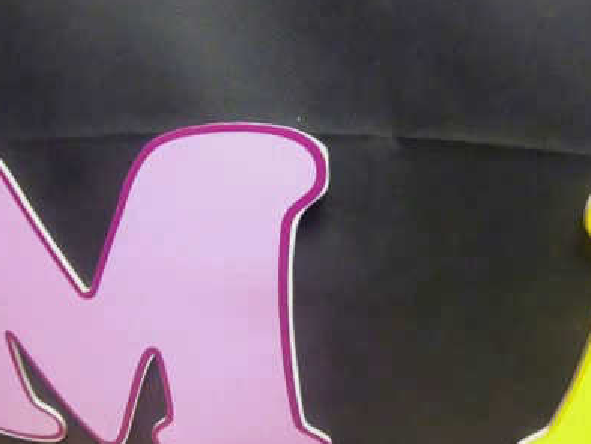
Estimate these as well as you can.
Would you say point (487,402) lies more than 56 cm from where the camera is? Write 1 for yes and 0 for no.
0
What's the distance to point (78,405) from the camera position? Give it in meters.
0.348 m
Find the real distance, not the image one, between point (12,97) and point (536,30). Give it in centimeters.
34.8 cm
